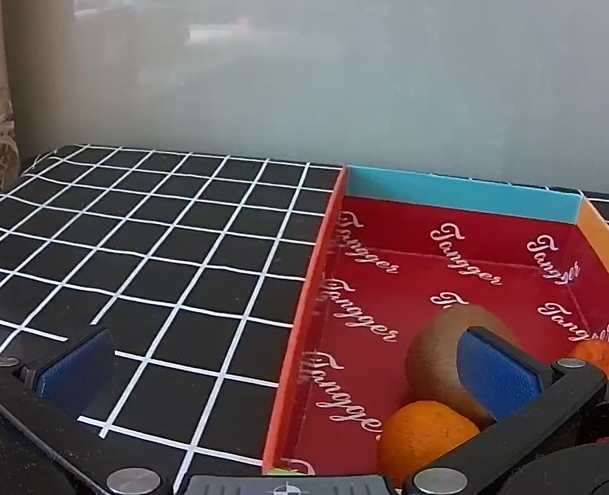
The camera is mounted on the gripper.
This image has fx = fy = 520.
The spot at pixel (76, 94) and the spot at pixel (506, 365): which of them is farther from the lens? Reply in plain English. The spot at pixel (76, 94) is further.
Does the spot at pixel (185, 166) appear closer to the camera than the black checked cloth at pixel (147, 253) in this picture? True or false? False
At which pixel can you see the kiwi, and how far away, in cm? (442, 351), 20.6 cm
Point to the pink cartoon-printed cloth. I don't see any pink cartoon-printed cloth in this image.
